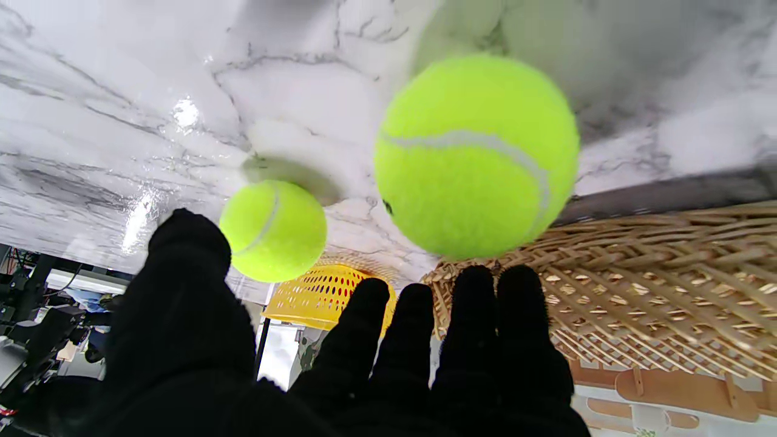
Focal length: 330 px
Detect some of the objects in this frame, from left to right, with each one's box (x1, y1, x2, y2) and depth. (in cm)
- yellow tennis ball: [220, 180, 327, 282]; 18.3 cm
- yellow plastic basket: [263, 265, 396, 333]; 36.2 cm
- yellow tennis ball: [375, 55, 579, 259]; 8.5 cm
- brown wicker basket: [422, 201, 777, 381]; 14.1 cm

